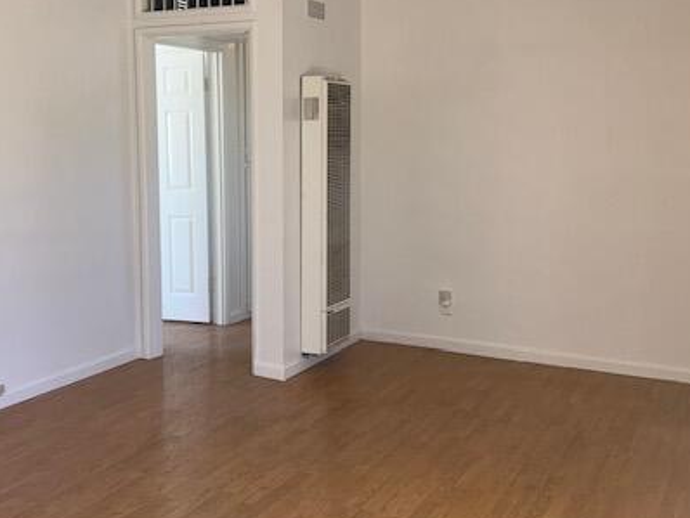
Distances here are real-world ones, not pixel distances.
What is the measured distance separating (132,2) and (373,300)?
7.93 feet

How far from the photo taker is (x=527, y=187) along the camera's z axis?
16.7ft

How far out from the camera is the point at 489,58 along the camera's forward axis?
5.08 m

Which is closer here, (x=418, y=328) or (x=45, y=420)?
(x=45, y=420)

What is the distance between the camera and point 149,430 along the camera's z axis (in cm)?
407

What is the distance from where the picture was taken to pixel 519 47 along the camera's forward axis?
4.99 meters

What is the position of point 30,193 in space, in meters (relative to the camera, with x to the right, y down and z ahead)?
(-1.63, -0.34, 4.37)

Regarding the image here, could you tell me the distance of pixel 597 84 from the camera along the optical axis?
15.8 feet

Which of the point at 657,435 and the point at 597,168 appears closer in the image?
the point at 657,435

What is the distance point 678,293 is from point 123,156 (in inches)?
128

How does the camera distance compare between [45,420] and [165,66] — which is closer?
[45,420]

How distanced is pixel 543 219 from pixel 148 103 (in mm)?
2440

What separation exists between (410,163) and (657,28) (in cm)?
165

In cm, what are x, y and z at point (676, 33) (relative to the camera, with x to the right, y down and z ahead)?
(179, -122, 458)

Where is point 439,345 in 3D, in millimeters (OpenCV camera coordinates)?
(602, 550, 5508)

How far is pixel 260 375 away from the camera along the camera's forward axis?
4905mm

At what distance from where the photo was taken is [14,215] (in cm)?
429

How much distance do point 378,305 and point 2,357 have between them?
240 centimetres

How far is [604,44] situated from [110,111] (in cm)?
284

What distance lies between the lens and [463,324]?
5.41 metres

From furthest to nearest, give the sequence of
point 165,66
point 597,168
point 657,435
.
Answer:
1. point 165,66
2. point 597,168
3. point 657,435

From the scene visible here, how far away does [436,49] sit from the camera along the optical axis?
5.23 m

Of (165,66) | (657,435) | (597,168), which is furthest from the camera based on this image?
(165,66)
